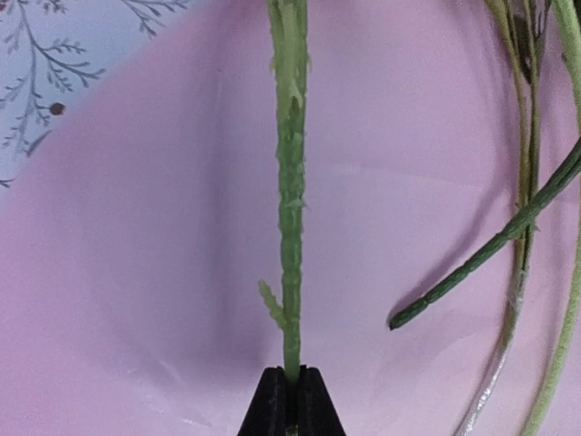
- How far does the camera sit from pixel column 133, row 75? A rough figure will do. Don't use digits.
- Eleven centimetres.
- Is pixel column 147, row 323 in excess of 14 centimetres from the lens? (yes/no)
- No.
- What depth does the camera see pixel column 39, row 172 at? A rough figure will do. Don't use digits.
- Eleven centimetres.
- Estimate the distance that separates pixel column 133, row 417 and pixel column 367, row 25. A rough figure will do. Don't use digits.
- Nineteen centimetres.
